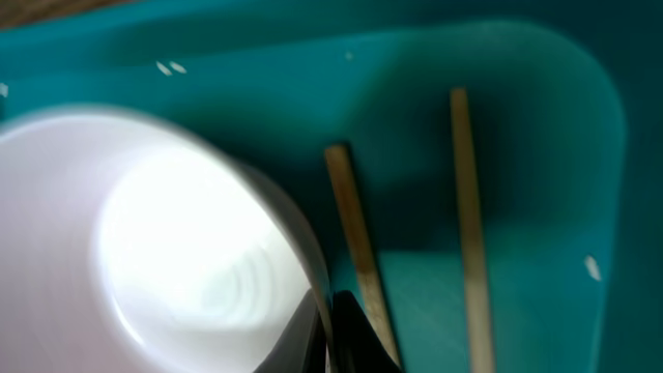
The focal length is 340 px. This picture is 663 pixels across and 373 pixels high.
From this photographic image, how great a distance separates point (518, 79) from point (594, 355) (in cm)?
8.5

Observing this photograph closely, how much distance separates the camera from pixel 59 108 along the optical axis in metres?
0.143

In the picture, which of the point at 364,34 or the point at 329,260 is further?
the point at 329,260

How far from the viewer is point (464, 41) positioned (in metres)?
0.091

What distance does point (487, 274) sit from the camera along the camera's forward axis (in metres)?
0.103

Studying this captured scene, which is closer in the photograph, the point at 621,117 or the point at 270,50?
the point at 621,117

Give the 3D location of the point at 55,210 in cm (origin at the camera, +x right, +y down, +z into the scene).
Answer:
(-8.9, 0.8, 10.8)

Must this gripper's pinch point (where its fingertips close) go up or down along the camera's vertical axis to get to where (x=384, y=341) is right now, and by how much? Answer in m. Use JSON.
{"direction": "down", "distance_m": 0.020}

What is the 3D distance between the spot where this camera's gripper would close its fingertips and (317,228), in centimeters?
3.1

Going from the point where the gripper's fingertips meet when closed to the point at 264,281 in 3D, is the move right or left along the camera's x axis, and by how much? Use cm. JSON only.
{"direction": "left", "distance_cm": 2.2}

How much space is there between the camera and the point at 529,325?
0.341ft

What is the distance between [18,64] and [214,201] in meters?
0.106

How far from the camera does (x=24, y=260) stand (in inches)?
4.21

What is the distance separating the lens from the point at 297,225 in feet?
0.371

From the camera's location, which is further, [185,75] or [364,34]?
[185,75]

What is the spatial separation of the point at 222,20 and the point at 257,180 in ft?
0.168

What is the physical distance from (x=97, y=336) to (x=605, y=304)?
0.168m

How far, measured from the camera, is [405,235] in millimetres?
109

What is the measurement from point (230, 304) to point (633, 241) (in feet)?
0.407

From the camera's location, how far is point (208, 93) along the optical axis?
0.390ft

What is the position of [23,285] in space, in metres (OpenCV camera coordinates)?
(-0.098, 0.032, 0.107)

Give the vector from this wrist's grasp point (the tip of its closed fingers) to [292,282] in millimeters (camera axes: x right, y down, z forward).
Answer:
(-12, -2, 19)

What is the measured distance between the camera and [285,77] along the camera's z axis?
0.109 metres

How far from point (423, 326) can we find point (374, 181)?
0.175ft

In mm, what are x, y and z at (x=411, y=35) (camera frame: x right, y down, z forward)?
(23, -42, 95)
